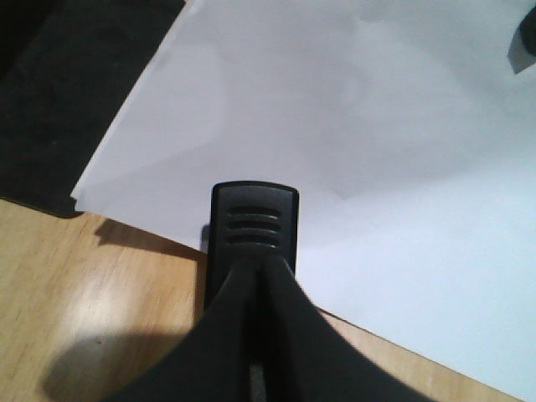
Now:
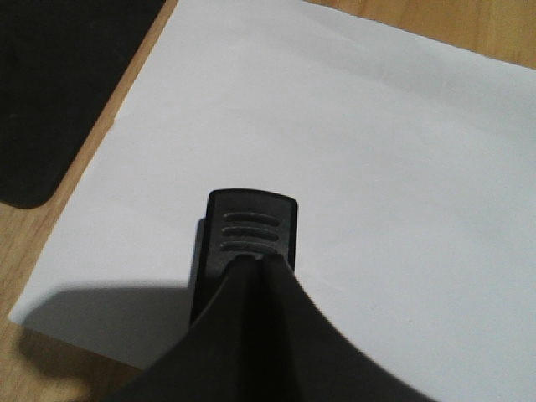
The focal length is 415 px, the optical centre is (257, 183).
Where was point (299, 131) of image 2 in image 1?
[294, 143]
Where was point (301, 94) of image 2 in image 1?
[294, 113]
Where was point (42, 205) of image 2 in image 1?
[81, 215]
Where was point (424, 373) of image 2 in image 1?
[410, 338]
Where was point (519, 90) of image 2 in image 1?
[479, 100]
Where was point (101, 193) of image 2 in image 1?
[130, 203]
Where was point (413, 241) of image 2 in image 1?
[395, 230]
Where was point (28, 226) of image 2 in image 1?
[71, 233]
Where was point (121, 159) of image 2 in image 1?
[145, 174]
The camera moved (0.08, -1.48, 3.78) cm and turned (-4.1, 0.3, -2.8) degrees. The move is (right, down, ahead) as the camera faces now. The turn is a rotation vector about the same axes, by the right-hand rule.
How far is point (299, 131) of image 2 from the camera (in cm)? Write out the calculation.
Match in image 1: (294, 143)
Lens distortion: small
With the camera's turn undone = (294, 143) rotated by (4.1, -0.3, 2.8) degrees = (295, 115)
Shift in y = 115 − 131 = -16 px
Pixels from centre = 115 − 183 = -68 px
Depth = (focal length × move down − pixels from centre × move ahead) ÷ shift = (415 × (-1.48) − (-68) × 3.78) ÷ (-16) = (-614.2 − (-257.04)) ÷ (-16) = -357.16 ÷ (-16) = 22.3 cm
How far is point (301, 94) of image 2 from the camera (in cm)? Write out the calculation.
Match in image 1: (294, 113)
Lens distortion: small
With the camera's turn undone = (294, 113) rotated by (4.1, -0.3, 2.8) degrees = (296, 84)
Shift in y = 84 − 94 = -10 px
Pixels from centre = 84 − 183 = -99 px
Depth = (focal length × move down − pixels from centre × move ahead) ÷ shift = (415 × (-1.48) − (-99) × 3.78) ÷ (-10) = (-614.2 − (-374.22)) ÷ (-10) = -239.98 ÷ (-10) = 24.0 cm
